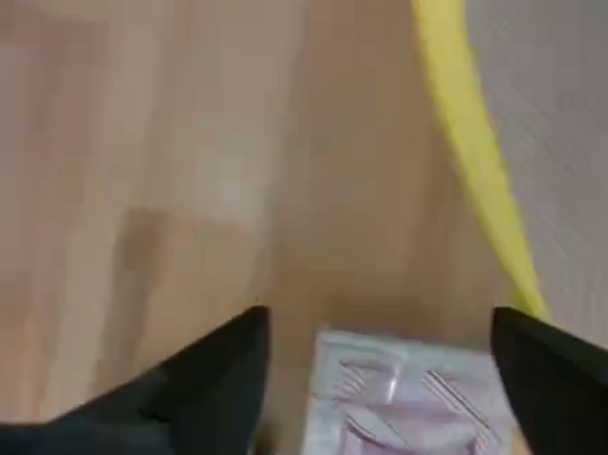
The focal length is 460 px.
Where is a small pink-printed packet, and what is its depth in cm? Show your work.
Position in the image: (395, 420)
Opposite edges: (307, 416), (504, 445)
Size in pixels = sqrt((504 - 307)**2 + (445 - 416)**2) = 199 px
True size ~ 6.7 cm
Distance from the camera = focal length * true size / size in pixels = 460 * 6.7 / 199 = 15.5 cm
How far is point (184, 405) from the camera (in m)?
0.061
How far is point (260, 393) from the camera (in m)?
0.097
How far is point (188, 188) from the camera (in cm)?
16.2
